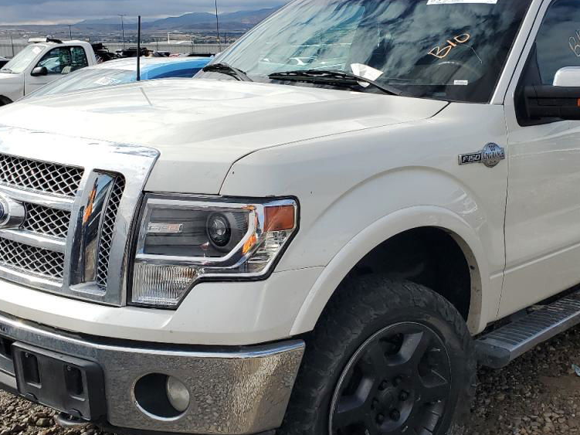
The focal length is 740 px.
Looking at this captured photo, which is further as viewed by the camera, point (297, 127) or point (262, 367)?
point (297, 127)

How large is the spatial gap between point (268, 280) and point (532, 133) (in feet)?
4.89

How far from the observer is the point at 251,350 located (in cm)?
222

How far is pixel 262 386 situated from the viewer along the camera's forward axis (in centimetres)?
225

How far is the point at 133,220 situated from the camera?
2219 mm

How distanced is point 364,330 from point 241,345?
464 mm

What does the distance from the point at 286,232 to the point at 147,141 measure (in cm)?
52

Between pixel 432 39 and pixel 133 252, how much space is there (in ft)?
5.60

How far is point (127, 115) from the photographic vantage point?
264 cm

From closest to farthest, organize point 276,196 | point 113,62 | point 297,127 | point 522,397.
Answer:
point 276,196 → point 297,127 → point 522,397 → point 113,62

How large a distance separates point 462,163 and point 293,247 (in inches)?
34.5

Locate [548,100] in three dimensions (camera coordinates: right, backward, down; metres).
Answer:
(1.03, -2.90, -0.47)

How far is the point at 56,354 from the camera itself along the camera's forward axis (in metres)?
2.31

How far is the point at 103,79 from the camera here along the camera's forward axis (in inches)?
308

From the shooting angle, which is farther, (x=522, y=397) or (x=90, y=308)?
(x=522, y=397)

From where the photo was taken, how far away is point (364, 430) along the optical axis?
2.63 meters

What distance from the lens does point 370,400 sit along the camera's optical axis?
2.59 metres

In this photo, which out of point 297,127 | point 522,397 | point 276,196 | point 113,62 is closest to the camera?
point 276,196

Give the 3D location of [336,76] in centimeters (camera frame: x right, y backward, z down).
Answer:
(20, -325, -61)

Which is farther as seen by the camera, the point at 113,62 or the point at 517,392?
the point at 113,62

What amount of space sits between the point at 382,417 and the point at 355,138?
3.35 ft

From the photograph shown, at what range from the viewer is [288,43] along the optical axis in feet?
12.3

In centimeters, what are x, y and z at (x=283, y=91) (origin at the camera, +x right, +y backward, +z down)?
(-2, -315, -53)
